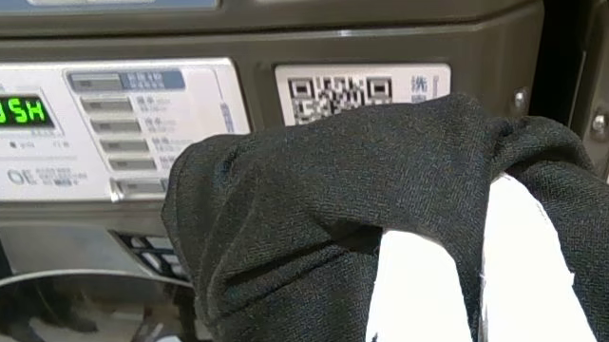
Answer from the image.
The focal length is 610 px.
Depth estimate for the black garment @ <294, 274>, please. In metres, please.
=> Depth: 0.138m.
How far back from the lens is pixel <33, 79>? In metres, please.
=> Maybe 0.377m.
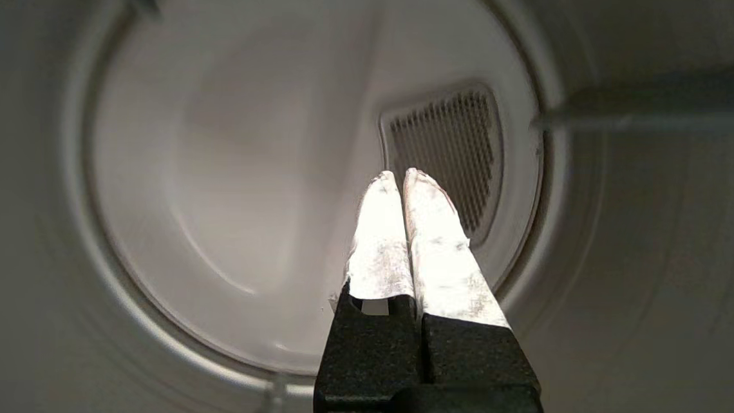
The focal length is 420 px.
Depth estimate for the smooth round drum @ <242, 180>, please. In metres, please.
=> Depth: 0.558m.
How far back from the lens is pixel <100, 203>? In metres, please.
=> Maybe 0.514m.
